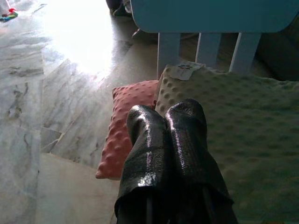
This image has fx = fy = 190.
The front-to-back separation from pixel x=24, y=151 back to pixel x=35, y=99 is one hundred fifty-nine millimetres.
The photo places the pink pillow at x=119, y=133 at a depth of three hundred forty-two millimetres.
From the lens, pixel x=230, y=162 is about two hundred fifty millimetres away.
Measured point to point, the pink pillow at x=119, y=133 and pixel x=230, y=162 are one hundred eighty-seven millimetres apart.
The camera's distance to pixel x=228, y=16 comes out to three hundred seventy-five millimetres.
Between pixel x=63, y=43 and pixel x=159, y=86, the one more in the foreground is pixel x=159, y=86.
